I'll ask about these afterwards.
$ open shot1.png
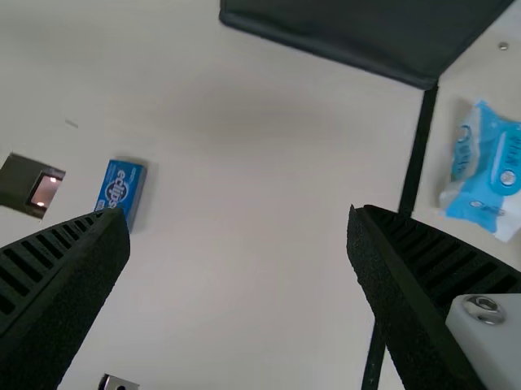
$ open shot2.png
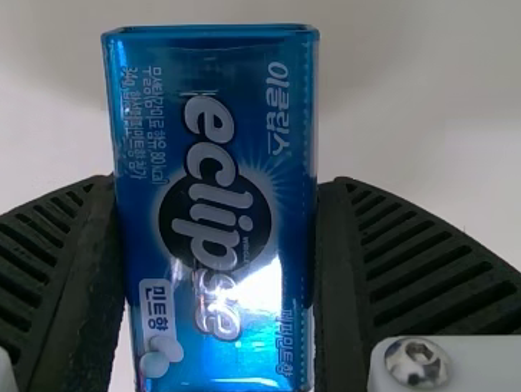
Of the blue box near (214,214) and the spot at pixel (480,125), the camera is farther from the spot at pixel (480,125).
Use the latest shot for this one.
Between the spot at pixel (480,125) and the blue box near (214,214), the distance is 10.4 cm.
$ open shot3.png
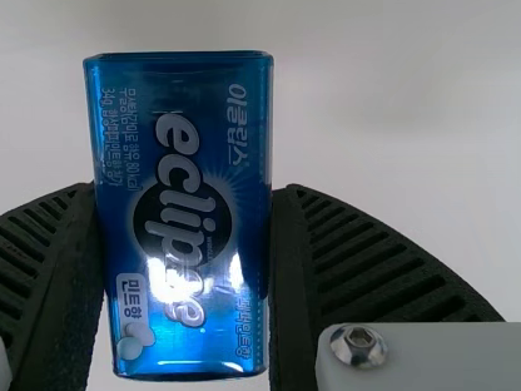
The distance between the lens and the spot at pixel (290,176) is 20.2 cm.
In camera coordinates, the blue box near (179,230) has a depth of 10.4 cm.
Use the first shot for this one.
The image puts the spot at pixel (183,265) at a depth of 35.2 cm.
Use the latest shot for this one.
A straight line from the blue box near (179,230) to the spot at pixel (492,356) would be 6.2 cm long.
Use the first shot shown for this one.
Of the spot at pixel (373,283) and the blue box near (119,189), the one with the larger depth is the blue box near (119,189).
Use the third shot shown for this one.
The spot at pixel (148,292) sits 10.7 cm from the camera.
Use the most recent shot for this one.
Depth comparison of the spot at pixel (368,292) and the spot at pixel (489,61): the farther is the spot at pixel (489,61).
